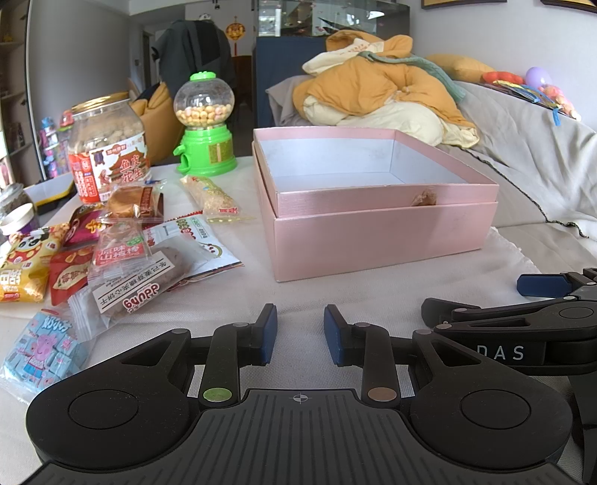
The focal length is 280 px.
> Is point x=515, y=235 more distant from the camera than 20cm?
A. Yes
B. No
A. Yes
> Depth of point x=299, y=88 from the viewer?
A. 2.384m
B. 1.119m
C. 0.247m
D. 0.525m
B. 1.119m
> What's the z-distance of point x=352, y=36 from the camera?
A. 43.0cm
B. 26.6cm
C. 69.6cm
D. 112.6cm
D. 112.6cm
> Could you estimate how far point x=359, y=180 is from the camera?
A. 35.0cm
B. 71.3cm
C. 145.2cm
A. 35.0cm
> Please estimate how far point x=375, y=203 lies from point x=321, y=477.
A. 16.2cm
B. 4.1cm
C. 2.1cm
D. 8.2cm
A. 16.2cm
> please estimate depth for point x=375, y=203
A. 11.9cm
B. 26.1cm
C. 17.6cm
C. 17.6cm
